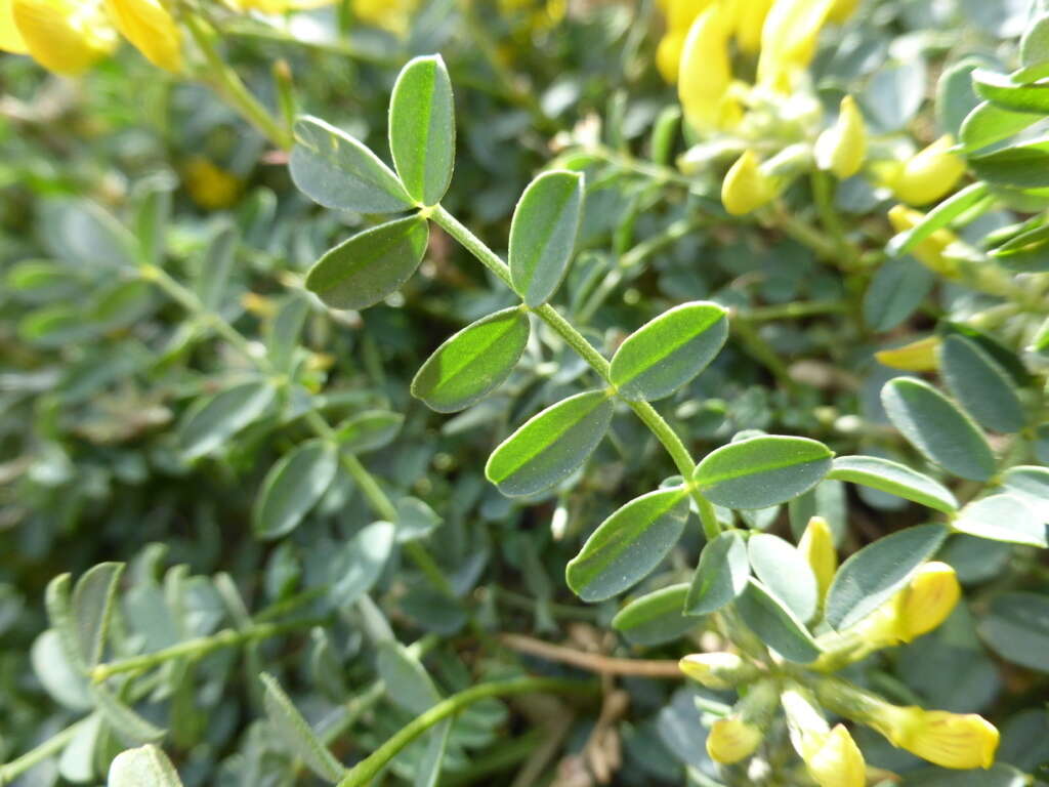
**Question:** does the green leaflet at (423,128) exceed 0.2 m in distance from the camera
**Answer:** no

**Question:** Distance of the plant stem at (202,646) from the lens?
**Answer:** 0.141 m

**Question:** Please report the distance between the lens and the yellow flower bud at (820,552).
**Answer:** 0.114 m

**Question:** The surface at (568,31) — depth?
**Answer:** 0.176 m

